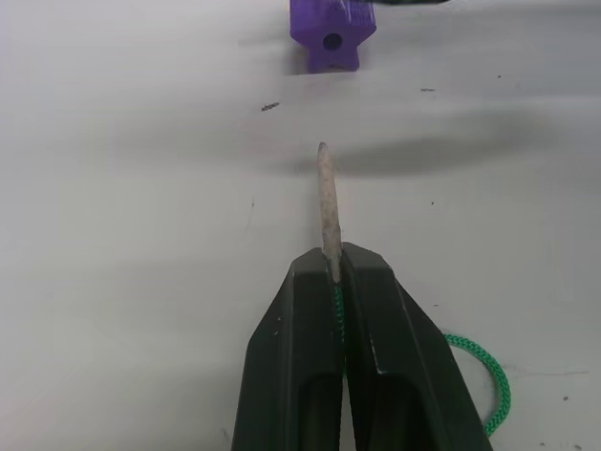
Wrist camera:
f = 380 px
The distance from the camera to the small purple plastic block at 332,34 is 15.1 centimeters.
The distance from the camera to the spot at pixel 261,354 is 6.4 centimeters.
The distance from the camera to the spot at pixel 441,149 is 14.2 centimeters.
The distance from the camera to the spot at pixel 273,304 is 7.4 centimeters.
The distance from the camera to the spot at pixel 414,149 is 14.3 centimeters.
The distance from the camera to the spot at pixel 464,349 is 10.1 centimeters.
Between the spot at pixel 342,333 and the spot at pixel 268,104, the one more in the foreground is the spot at pixel 342,333.
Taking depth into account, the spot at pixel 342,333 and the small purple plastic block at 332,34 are 12.5 centimeters apart.
